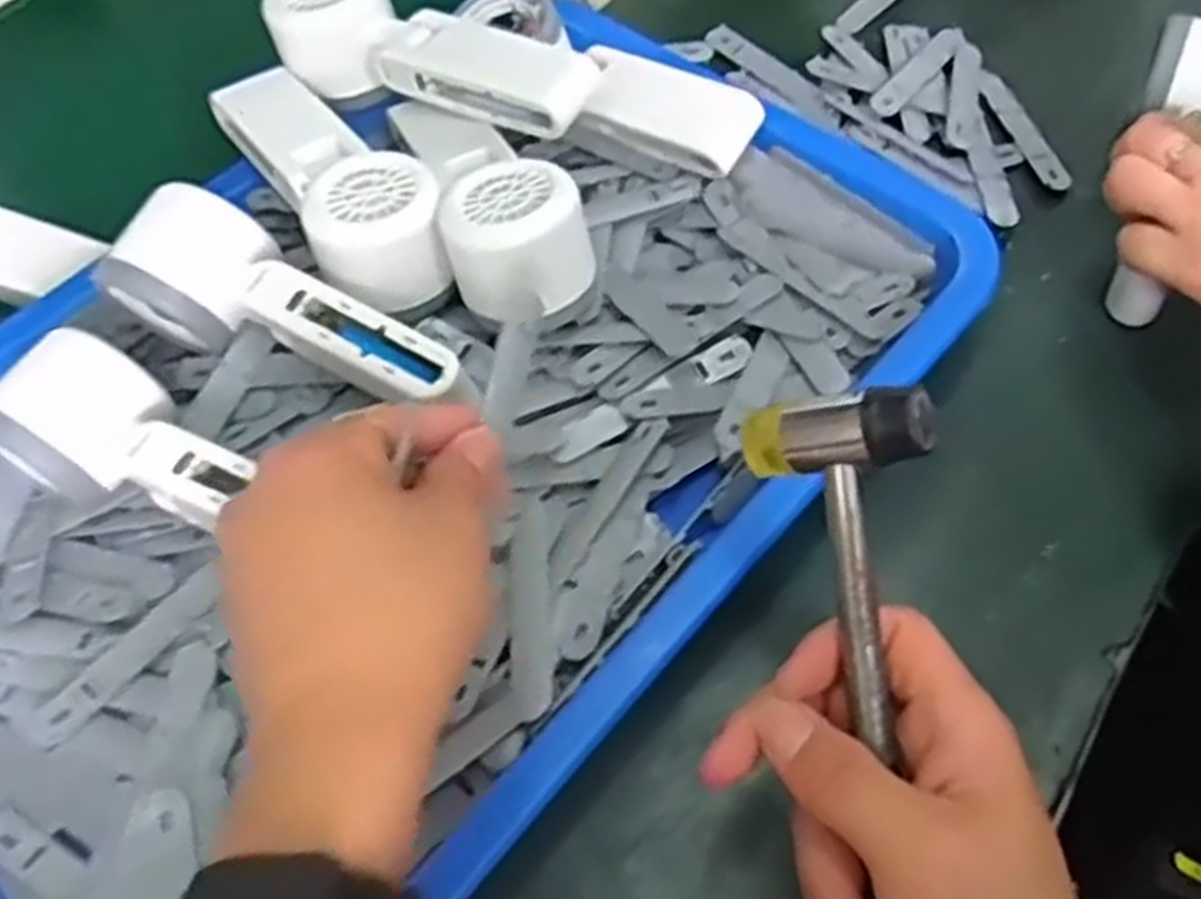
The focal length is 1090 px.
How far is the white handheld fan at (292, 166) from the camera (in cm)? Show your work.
Opposite edges: (262, 72), (429, 309)
True span: about 13.0 cm
Span in the image = sqrt((429 - 262)^2 + (309 - 72)^2) = 290 px
Distance from the camera = focal length * true span / span in the image = 1090 * 13.0 / 290 = 48.9 cm
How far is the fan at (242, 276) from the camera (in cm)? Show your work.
Opposite edges: (159, 188), (473, 400)
True span: about 15.3 cm
Span in the image = sqrt((473 - 159)^2 + (400 - 188)^2) = 379 px
Distance from the camera = focal length * true span / span in the image = 1090 * 15.3 / 379 = 44.0 cm
